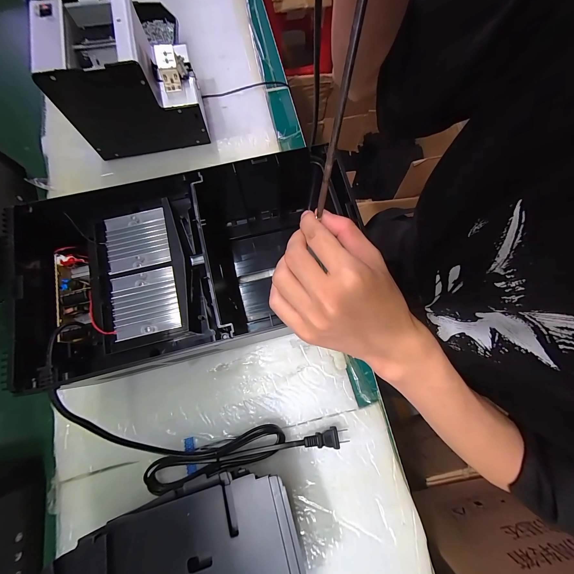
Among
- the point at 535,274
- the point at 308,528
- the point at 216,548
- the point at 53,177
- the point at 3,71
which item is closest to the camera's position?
the point at 535,274

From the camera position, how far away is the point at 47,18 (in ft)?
1.068

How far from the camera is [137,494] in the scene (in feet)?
1.022

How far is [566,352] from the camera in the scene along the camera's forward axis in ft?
0.629

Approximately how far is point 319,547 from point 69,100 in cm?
64.3

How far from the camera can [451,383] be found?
20.5cm

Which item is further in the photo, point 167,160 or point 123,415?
point 167,160

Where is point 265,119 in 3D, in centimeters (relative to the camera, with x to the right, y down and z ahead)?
(-3.9, -30.6, 47.2)

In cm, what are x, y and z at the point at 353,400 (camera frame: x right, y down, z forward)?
(9.1, 15.4, 34.9)

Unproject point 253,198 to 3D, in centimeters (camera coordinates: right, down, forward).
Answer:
(-5.0, -13.3, 38.7)

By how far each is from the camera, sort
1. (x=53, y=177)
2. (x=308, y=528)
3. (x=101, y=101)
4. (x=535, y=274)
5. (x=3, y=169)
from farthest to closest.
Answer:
(x=53, y=177)
(x=3, y=169)
(x=101, y=101)
(x=308, y=528)
(x=535, y=274)

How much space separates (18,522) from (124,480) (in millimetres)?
118

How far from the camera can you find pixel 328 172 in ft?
0.565

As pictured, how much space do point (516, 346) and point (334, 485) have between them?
26.4cm

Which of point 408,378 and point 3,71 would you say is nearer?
point 408,378

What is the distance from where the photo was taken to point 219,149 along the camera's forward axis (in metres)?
0.449

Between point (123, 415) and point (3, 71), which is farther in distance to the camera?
point (3, 71)

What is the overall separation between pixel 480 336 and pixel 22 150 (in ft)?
6.377

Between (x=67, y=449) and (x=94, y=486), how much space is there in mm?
59

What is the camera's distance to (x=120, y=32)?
0.336 meters

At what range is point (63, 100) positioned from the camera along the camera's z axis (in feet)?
1.109

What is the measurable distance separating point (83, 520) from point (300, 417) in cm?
28.8

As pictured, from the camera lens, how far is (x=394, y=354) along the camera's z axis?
193 mm
